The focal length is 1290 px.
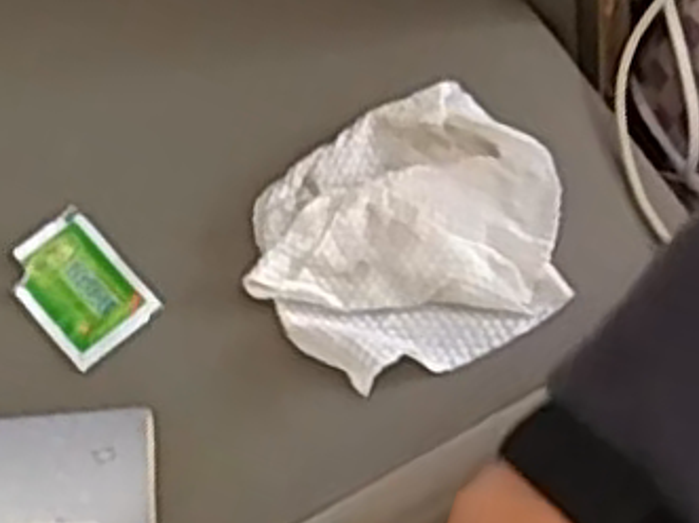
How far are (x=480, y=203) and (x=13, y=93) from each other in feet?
0.67

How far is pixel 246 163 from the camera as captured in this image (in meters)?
0.53

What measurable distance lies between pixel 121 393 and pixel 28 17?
0.594 ft

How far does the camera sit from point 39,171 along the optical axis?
0.52 meters

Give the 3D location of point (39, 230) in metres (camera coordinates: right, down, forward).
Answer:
(-0.123, -0.012, 0.508)

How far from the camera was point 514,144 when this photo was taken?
50.5cm

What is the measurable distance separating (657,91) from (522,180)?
15.6 centimetres

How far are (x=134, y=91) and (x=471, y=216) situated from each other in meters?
0.16

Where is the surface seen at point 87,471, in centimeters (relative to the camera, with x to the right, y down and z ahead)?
(-9.1, 7.3, 44.9)

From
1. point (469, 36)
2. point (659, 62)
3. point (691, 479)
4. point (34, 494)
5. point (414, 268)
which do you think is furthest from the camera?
point (659, 62)

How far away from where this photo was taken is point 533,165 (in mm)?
498

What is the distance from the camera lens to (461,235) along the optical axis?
49.8cm

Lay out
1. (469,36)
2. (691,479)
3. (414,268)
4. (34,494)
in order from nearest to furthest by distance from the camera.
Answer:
(691,479) < (34,494) < (414,268) < (469,36)

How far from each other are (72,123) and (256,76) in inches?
3.17

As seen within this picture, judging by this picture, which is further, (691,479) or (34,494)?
(34,494)

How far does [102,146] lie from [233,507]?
161 mm

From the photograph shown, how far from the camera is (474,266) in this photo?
0.49 m

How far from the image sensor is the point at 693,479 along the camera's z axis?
0.30 metres

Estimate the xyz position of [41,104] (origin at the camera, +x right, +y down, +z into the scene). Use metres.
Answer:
(-0.130, -0.066, 0.541)

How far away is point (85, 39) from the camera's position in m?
0.56

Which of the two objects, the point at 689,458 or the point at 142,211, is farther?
the point at 142,211

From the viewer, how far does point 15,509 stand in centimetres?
44.3

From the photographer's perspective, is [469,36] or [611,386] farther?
[469,36]
